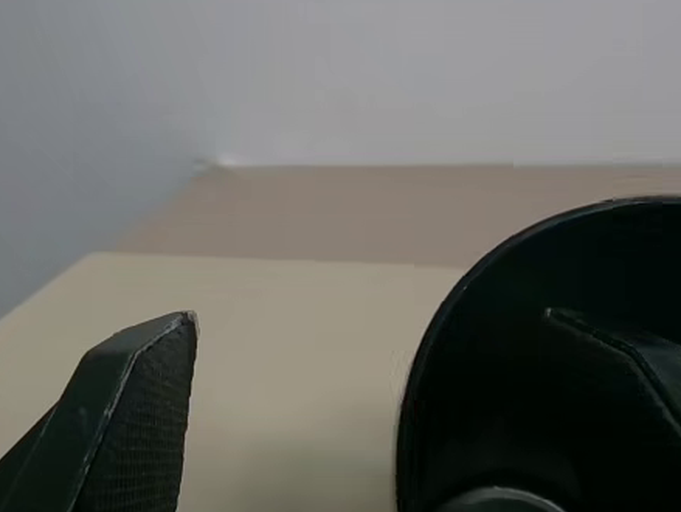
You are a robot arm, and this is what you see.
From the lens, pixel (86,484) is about 5.7 centimetres away.
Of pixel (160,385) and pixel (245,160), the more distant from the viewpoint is pixel (245,160).
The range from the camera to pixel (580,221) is 9.9 centimetres.
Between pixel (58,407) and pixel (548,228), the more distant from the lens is pixel (548,228).
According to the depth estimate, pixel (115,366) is 7.0 centimetres from the camera.
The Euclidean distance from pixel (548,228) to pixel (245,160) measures 50.2 centimetres.
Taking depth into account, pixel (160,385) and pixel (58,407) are 1.8 centimetres apart.
